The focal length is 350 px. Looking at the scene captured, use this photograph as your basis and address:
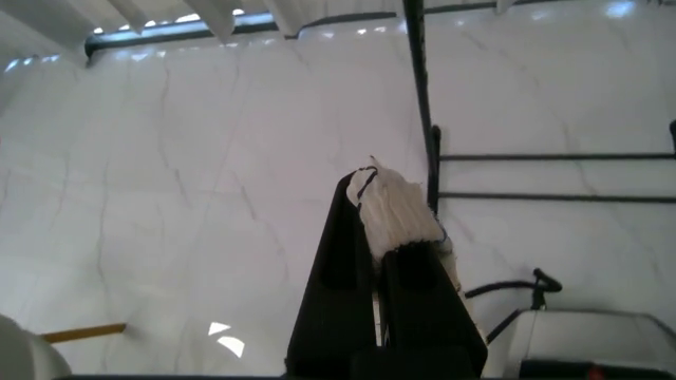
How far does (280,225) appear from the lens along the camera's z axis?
1.30m

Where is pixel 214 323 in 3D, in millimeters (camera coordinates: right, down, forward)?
(-429, 469, 1208)

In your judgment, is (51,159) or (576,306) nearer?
(576,306)

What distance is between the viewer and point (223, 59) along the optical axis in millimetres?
1755

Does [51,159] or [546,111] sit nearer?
[546,111]

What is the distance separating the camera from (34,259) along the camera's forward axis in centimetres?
158.4

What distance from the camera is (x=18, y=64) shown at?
7.646 feet

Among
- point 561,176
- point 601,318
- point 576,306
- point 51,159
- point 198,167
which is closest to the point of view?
point 601,318

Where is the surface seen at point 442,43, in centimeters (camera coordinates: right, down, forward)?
(44.2, -61.7, 141.8)

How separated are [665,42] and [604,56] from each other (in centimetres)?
17.7

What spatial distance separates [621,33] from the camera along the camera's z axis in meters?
1.21

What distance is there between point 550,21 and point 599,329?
3.812 feet

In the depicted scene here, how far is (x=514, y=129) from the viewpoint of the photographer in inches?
46.84

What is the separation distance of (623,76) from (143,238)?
6.298 ft

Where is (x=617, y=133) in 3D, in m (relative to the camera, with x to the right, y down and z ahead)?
(0.905, -0.188, 1.088)

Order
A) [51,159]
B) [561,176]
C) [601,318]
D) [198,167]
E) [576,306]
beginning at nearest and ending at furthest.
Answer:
[601,318]
[576,306]
[561,176]
[198,167]
[51,159]

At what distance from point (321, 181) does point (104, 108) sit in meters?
1.42

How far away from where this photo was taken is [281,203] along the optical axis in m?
1.33

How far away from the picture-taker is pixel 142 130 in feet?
5.64

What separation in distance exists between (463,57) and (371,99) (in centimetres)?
40.0

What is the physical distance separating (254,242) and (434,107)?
85.6cm

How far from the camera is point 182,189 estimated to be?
1.49m

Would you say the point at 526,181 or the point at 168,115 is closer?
the point at 526,181
